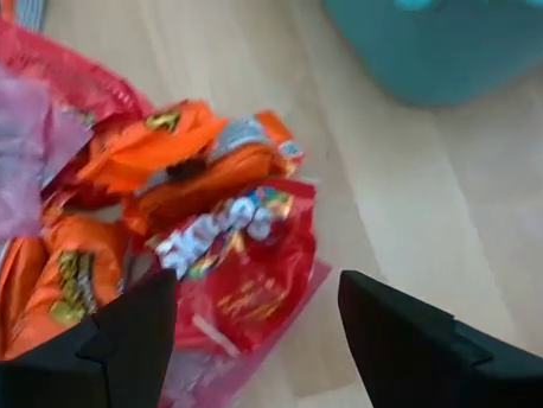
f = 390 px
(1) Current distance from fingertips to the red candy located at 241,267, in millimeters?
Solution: 21 mm, roughly.
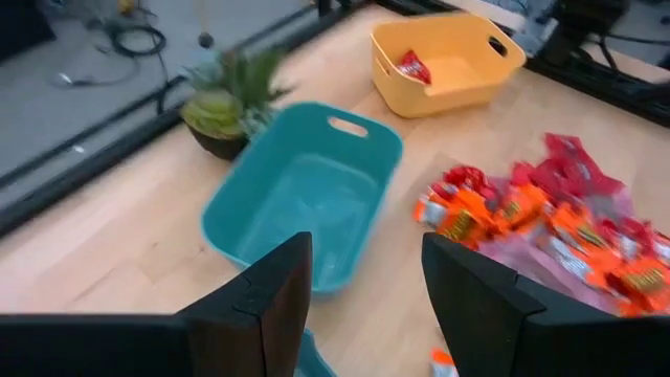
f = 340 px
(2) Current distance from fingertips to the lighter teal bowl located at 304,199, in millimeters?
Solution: 298 mm, roughly.
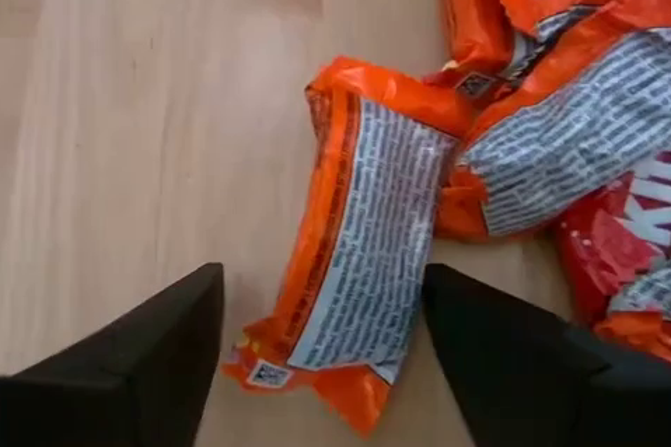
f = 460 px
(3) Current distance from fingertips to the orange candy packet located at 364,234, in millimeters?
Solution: 21 mm, roughly.
